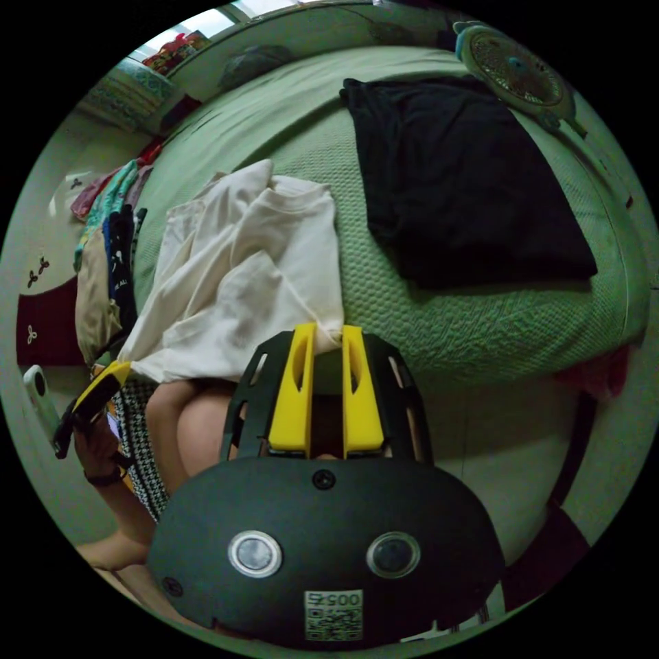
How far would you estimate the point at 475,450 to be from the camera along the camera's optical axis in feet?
1.723

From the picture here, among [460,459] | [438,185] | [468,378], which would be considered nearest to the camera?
[438,185]

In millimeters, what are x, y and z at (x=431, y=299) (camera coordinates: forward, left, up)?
(149, -85, 29)

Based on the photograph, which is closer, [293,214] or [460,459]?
[293,214]

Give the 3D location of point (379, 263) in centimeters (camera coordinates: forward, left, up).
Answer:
(16.1, -4.2, 6.3)

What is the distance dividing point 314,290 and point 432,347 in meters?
0.119

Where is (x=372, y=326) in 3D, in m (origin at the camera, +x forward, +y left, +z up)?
(0.166, -0.036, 0.007)

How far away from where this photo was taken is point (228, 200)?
0.649 feet

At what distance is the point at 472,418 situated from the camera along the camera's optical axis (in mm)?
545

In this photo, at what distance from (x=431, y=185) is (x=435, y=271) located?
0.300 feet

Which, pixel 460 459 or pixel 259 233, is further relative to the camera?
pixel 460 459

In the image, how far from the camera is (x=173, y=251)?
0.835 feet

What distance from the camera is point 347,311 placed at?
17.2 cm

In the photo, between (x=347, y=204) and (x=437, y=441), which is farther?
(x=437, y=441)

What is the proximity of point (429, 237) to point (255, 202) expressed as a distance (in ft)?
0.592

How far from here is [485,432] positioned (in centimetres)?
52.1

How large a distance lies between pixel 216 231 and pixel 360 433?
0.905 ft

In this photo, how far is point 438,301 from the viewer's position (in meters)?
0.147

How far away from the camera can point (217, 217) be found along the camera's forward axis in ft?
0.670

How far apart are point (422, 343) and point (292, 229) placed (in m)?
0.174

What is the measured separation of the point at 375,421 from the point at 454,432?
73.3 centimetres

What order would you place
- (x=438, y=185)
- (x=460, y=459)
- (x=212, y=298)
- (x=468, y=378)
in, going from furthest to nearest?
(x=460, y=459)
(x=212, y=298)
(x=468, y=378)
(x=438, y=185)

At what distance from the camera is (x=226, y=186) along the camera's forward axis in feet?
0.647
